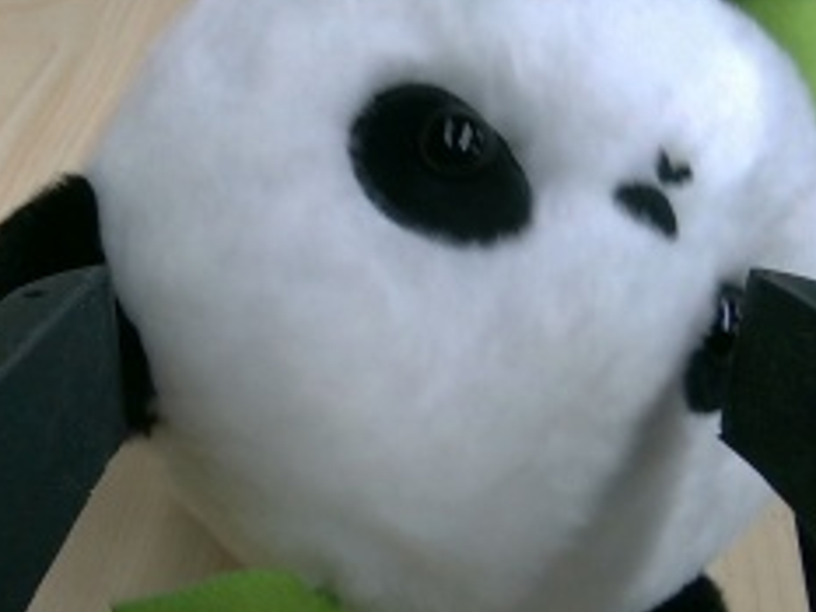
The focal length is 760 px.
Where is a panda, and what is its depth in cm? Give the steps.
Position in the image: (464, 159)
Endpoints: (182, 17), (759, 505)
Span in the image = sqrt((759 - 182)**2 + (505 - 17)**2) = 756 px
Physical span ~ 9.9 cm
Depth = focal length * physical span / span in the image = 760 * 9.9 / 756 = 10.0 cm
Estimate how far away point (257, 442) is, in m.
0.097
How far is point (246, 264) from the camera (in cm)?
9.6
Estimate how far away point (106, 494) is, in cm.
16.0
